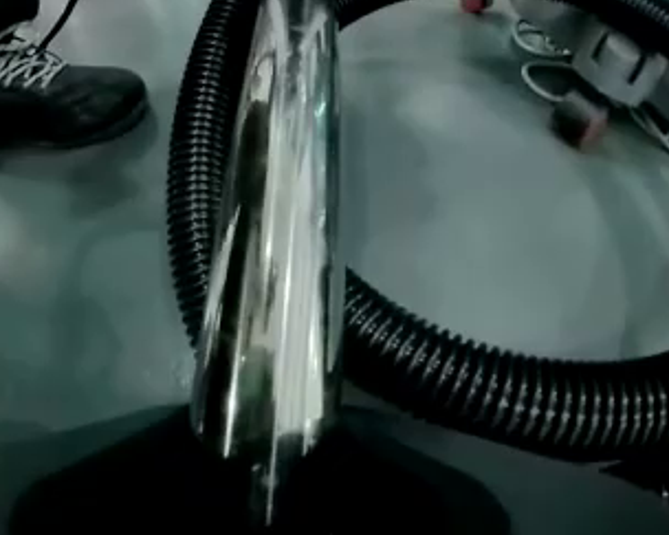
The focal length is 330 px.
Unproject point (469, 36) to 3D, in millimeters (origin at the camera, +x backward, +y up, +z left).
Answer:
(-385, 300, -192)

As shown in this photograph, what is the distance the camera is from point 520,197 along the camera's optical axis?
242 mm

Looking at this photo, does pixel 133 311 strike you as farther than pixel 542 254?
No

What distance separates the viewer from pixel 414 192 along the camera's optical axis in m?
0.236

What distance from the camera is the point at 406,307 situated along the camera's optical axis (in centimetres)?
19.2

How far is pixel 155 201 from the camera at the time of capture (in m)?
0.222

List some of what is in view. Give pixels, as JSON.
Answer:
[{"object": "hose", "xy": [562, 384]}]

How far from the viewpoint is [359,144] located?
259 millimetres

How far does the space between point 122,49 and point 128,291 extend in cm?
39.4

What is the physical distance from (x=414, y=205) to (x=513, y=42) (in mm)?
359

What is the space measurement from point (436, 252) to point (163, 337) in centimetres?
17.3

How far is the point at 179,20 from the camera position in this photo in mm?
389

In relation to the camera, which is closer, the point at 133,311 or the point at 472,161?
the point at 133,311

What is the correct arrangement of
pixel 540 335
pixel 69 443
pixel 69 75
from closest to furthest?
pixel 69 443
pixel 540 335
pixel 69 75

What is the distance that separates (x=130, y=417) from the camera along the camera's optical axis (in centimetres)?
14.9

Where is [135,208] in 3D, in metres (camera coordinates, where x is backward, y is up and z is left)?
(-0.217, 0.044, 0.148)

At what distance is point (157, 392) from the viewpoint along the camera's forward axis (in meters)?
0.157

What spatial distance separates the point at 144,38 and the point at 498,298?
1.722 ft
